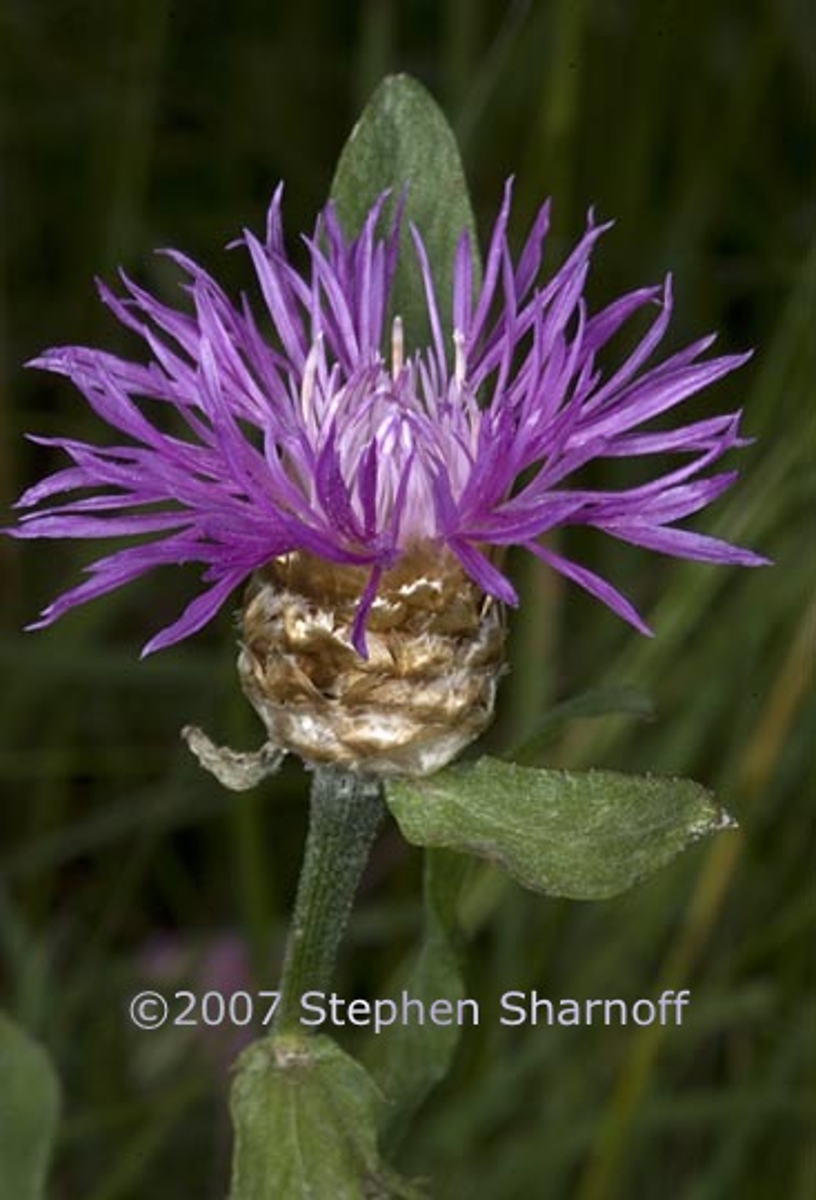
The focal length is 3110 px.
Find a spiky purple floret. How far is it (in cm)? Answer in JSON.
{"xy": [379, 418], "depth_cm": 16.4}
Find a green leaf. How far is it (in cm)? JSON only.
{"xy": [559, 821], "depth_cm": 16.0}
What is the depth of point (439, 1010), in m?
0.177
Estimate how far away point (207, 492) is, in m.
0.155
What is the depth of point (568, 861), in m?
0.157
